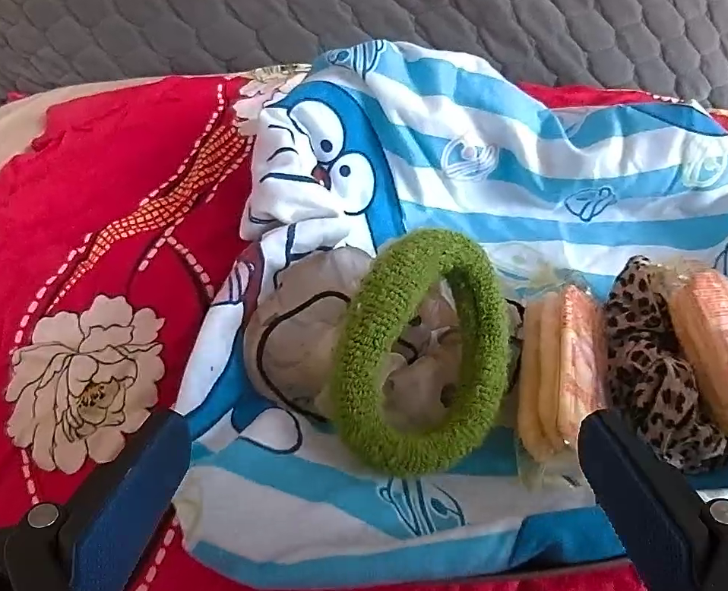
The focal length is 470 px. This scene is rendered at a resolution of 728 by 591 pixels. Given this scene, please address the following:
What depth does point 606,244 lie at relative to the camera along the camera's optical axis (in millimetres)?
253

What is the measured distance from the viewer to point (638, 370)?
17.0cm

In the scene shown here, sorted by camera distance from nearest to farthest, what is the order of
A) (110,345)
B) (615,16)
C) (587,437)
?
(587,437), (110,345), (615,16)

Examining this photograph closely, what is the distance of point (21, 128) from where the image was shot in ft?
1.131

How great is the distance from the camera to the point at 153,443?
0.092 metres

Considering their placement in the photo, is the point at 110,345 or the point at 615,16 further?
the point at 615,16

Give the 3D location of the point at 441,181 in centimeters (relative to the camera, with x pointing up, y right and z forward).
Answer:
(6.5, 4.4, 26.1)

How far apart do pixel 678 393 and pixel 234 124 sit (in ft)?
1.074

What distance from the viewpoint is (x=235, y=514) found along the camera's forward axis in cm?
11.5

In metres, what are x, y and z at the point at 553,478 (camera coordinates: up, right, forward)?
(-0.069, 0.069, 0.155)

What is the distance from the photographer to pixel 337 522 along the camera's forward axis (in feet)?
0.412

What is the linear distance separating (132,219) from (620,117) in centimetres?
29.2

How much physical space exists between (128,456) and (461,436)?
0.343 feet

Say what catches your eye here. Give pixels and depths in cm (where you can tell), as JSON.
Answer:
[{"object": "leopard scrunchie", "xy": [647, 358], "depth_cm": 17.1}, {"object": "green fuzzy hair ring", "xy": [421, 350]}, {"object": "wrapped cracker pack", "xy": [564, 371], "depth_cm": 15.3}, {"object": "grey scrunchie", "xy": [305, 335], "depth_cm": 16.5}]

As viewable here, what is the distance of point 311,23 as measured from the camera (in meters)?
0.426

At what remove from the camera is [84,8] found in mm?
385

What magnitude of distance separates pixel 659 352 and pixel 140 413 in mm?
223

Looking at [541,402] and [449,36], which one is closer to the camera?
[541,402]
